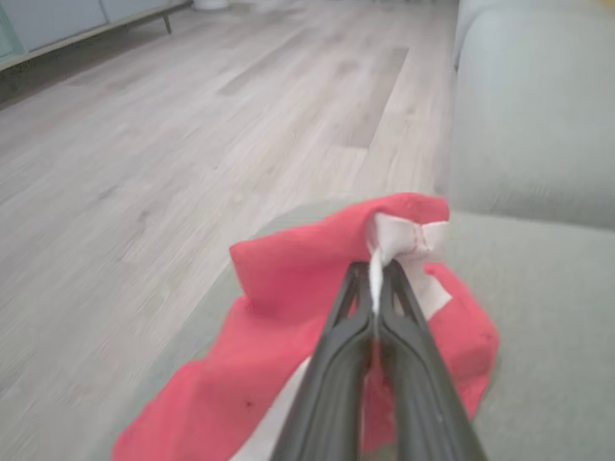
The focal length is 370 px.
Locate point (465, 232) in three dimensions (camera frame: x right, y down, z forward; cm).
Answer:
(14.9, 0.2, 32.7)

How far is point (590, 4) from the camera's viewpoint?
1192 mm

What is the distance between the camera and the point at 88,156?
1.289 meters

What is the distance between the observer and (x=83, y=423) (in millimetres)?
618

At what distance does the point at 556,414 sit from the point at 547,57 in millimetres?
781

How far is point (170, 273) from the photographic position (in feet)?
2.792

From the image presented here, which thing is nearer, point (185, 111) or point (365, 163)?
point (365, 163)

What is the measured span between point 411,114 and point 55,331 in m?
1.247

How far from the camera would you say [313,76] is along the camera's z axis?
173.2cm

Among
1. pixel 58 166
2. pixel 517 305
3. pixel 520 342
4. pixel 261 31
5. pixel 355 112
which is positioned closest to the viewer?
pixel 520 342

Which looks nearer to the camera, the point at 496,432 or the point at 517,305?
the point at 496,432

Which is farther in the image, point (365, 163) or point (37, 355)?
point (365, 163)

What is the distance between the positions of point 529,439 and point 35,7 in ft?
7.312

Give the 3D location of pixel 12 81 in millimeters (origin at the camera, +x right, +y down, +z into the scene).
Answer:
(-1324, -676, 1851)

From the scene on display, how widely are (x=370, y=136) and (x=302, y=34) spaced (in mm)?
1416

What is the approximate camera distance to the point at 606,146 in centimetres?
43.6

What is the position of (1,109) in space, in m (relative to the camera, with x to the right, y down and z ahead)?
(-1.236, -0.492, 1.669)

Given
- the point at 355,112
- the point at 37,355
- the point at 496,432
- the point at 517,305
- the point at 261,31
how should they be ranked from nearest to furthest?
1. the point at 496,432
2. the point at 517,305
3. the point at 37,355
4. the point at 355,112
5. the point at 261,31

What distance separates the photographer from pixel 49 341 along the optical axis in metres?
0.749

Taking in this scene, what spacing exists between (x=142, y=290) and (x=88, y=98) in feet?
4.066

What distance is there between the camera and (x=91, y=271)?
0.882 metres

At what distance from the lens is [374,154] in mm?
1166

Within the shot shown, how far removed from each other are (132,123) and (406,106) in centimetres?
103.1
